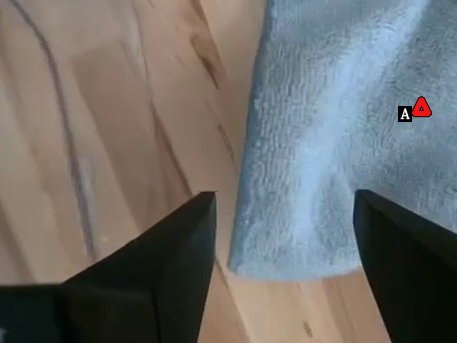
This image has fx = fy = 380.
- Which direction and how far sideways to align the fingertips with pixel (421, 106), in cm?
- Looks like 7.2 cm to the right.
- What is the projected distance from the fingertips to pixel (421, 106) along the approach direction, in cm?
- That'd be 8.4 cm.
